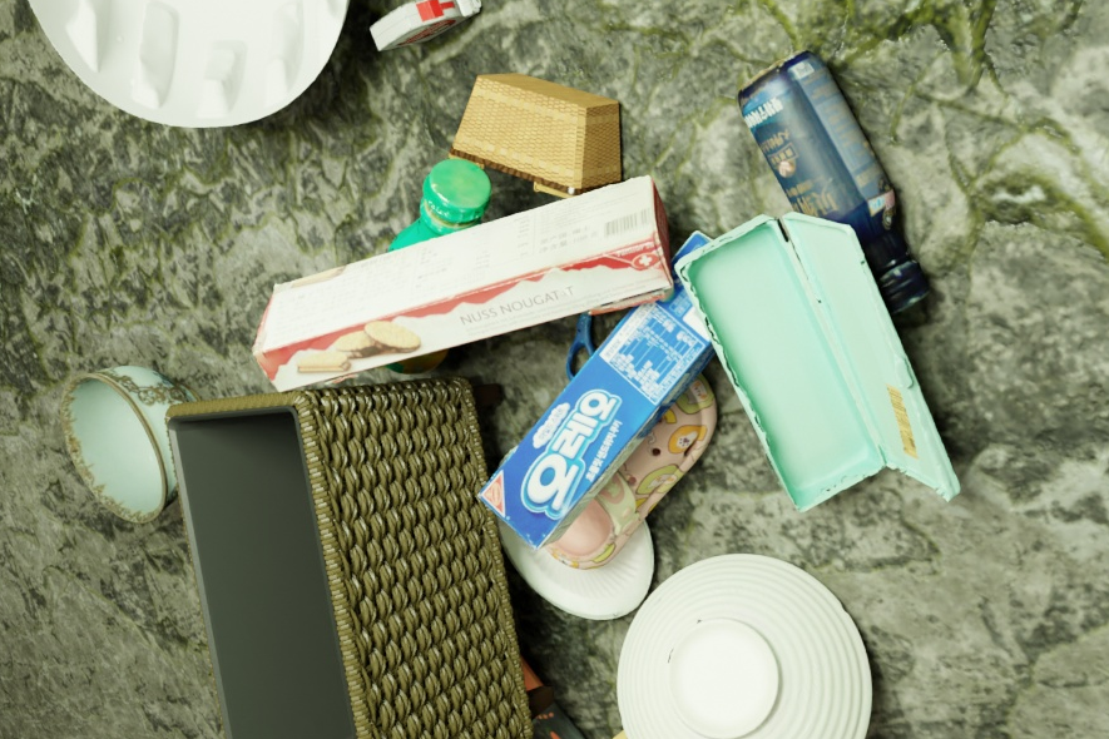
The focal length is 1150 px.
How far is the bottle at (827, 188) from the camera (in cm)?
67.1
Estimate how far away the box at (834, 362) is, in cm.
67.8
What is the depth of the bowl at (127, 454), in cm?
115.7
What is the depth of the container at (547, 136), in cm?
78.1
